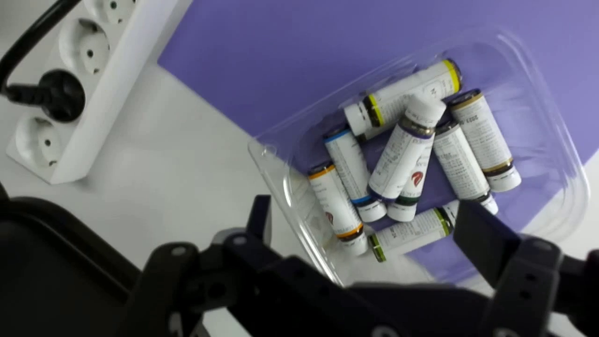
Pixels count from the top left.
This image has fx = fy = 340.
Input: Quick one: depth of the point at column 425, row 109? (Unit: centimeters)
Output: 22 cm
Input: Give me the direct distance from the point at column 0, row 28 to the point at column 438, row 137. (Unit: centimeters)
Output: 38 cm
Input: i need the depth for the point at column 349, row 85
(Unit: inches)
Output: 11 in
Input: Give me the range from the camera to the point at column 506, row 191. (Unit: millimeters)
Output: 282 mm
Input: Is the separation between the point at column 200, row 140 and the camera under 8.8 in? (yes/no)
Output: No
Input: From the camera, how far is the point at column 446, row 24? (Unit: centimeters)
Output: 26 cm
